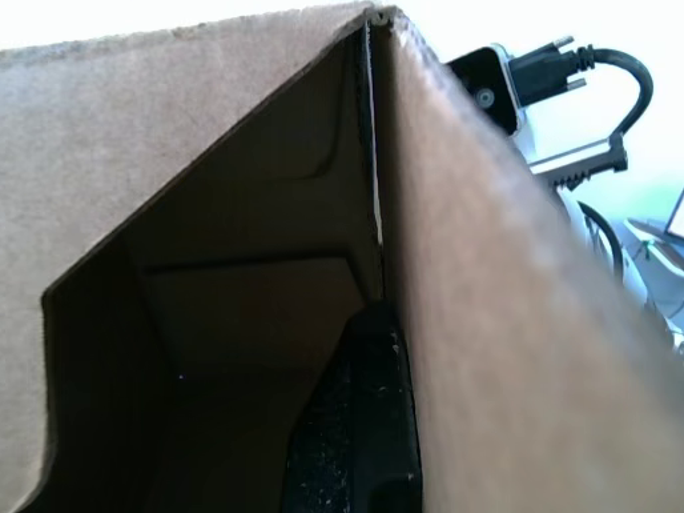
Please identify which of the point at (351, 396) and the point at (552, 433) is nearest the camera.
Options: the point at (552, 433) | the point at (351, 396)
the point at (552, 433)

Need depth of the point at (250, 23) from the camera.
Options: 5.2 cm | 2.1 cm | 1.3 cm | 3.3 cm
5.2 cm

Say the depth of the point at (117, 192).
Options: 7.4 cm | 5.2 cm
5.2 cm

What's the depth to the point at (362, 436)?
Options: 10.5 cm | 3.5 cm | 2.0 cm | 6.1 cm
6.1 cm

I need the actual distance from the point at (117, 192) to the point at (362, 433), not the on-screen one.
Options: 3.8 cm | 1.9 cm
3.8 cm

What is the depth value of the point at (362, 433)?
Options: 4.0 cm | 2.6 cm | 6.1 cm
6.1 cm

